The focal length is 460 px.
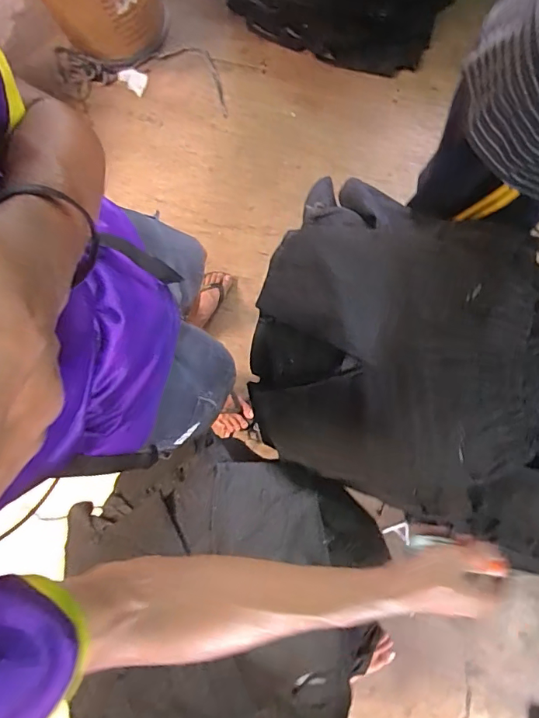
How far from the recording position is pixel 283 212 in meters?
1.48

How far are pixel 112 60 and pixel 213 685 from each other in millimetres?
1772

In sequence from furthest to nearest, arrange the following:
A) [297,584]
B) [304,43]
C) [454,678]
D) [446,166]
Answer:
[304,43] → [454,678] → [446,166] → [297,584]

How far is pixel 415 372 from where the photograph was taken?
70.3cm

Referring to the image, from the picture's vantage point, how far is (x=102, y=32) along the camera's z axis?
1388mm

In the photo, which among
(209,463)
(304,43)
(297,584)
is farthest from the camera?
(304,43)

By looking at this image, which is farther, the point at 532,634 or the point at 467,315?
the point at 532,634

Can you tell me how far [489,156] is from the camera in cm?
61.1

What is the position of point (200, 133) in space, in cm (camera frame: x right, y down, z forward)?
(-22.8, -77.1, 151.4)

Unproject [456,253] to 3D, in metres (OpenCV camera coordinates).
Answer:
(0.305, -0.174, 0.702)

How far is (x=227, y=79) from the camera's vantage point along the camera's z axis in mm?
1511

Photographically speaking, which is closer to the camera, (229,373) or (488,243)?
(488,243)

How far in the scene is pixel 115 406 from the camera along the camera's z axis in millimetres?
509

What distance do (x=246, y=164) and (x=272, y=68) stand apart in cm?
35.1

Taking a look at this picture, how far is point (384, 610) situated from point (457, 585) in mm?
82

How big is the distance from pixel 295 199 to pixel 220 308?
17.35 inches

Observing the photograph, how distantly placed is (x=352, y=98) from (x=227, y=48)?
0.47m

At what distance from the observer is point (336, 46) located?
54.60 inches

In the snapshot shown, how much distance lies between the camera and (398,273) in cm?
72.1

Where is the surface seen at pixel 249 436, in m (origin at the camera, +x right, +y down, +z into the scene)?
(-0.052, 0.224, 1.397)

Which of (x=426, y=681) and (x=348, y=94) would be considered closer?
(x=426, y=681)

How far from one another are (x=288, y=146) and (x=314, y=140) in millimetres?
91

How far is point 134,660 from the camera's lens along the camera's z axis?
0.38 meters
